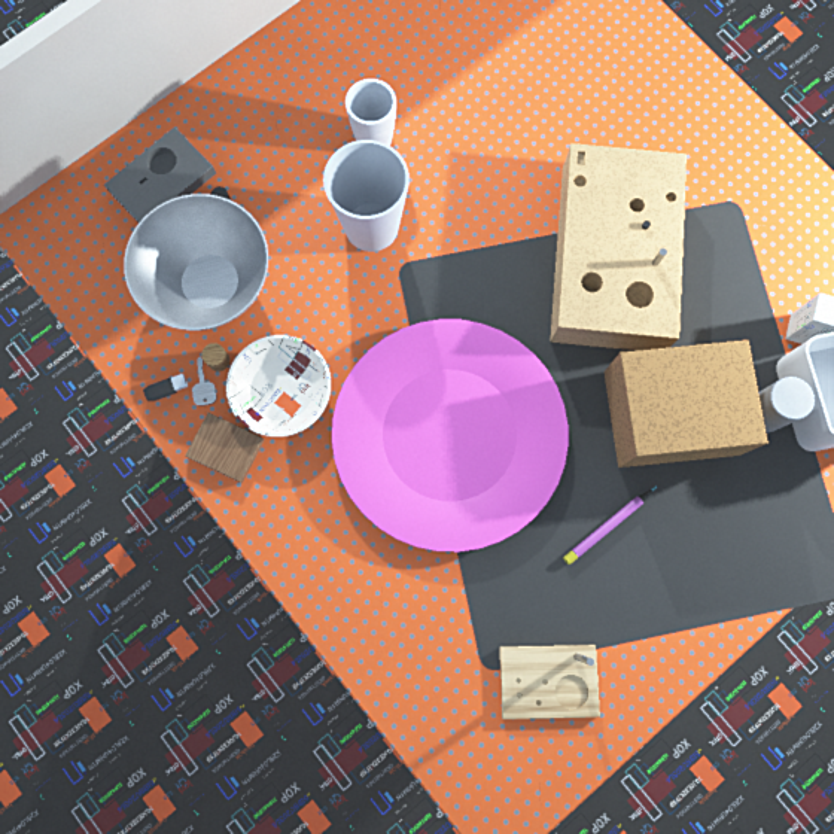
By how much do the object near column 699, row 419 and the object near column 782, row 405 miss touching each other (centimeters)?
Approximately 1.3 cm.

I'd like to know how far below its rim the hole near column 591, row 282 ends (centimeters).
Approximately 3.8 cm.

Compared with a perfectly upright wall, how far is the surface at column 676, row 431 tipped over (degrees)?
Approximately 90 deg.

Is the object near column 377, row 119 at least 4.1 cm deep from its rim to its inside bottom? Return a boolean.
True

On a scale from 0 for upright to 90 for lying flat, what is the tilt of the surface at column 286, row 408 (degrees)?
Approximately 90 deg.

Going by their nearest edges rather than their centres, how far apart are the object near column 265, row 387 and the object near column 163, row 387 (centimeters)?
Approximately 4.9 cm.

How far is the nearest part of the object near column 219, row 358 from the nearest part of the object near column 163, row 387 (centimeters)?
Approximately 2.7 cm.

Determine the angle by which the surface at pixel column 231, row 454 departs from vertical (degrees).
Approximately 90 deg.

